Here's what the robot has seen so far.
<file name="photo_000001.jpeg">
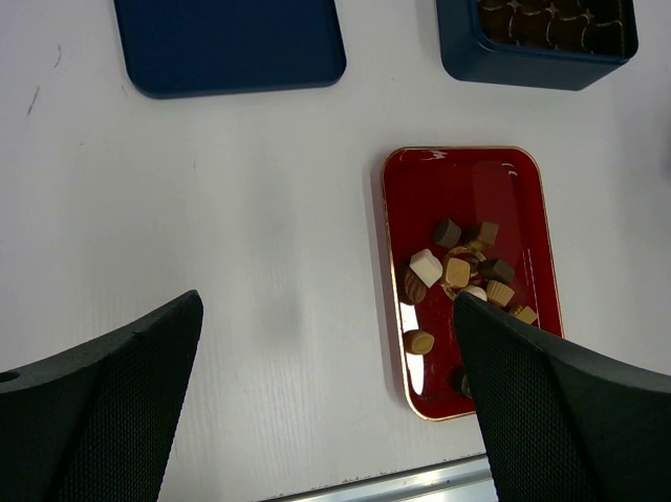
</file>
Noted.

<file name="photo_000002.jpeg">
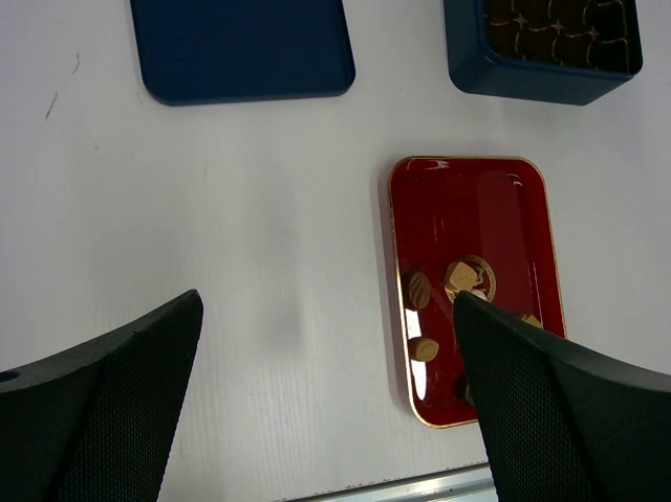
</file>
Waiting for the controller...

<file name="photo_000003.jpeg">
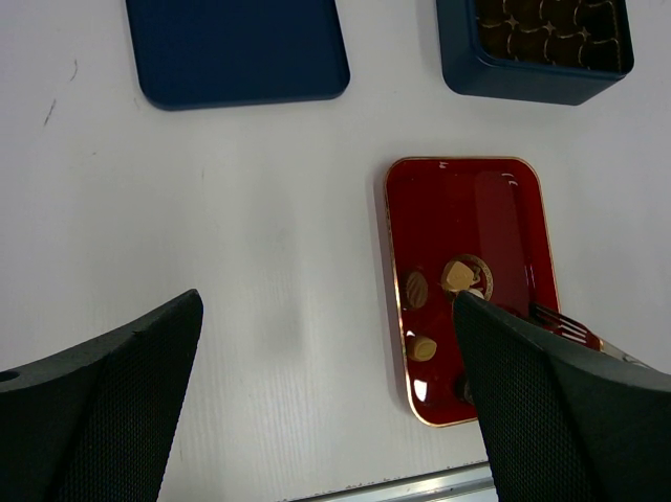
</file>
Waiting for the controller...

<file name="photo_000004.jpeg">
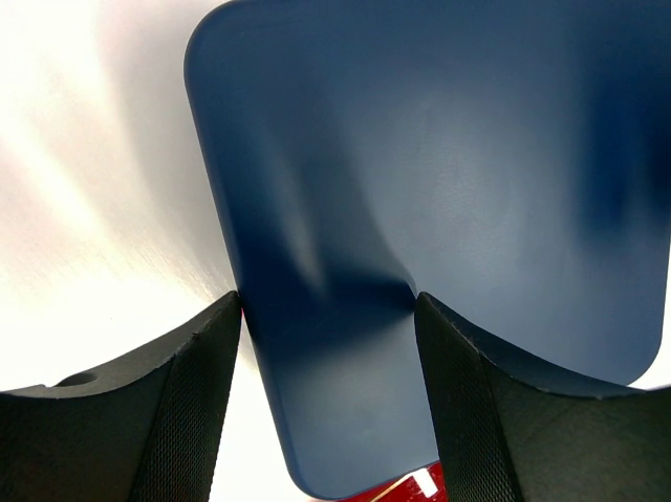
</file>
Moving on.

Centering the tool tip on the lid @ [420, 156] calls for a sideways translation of three centimetres to the right.
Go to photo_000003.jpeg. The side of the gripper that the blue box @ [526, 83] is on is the right.
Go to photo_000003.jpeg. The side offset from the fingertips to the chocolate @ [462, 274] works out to twelve centimetres to the right.
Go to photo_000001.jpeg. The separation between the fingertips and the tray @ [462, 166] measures thirty centimetres.
